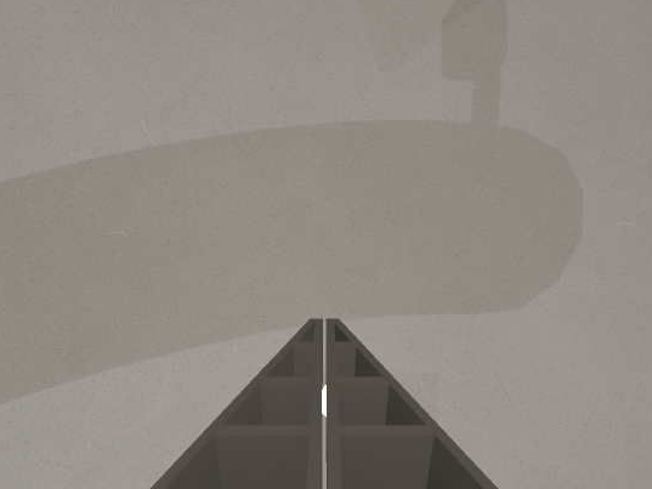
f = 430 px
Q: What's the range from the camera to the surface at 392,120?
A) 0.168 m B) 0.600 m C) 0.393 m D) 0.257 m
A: D) 0.257 m
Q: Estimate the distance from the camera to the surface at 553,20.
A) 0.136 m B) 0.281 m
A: B) 0.281 m
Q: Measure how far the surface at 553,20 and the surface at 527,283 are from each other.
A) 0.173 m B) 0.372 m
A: A) 0.173 m
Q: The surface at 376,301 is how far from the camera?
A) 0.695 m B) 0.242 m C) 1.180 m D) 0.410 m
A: B) 0.242 m
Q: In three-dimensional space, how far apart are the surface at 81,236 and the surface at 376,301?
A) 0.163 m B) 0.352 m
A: A) 0.163 m
